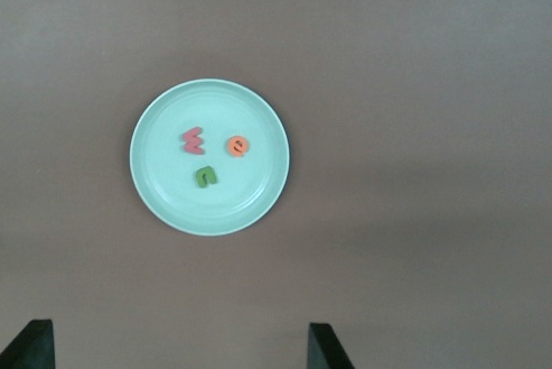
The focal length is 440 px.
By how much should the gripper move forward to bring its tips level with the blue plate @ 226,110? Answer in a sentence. Counting only the direction the gripper points, the blue plate @ 226,110 is ahead of the jaw tips by 0.396 metres.
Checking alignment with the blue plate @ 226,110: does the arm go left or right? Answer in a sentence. With the gripper as reference, the blue plate @ 226,110 sits to the right.
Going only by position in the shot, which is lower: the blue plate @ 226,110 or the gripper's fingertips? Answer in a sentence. In the shot, the gripper's fingertips appear lower than the blue plate @ 226,110.
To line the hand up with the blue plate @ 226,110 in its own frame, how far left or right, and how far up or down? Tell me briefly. It's 0.031 metres right and 0.095 metres up.
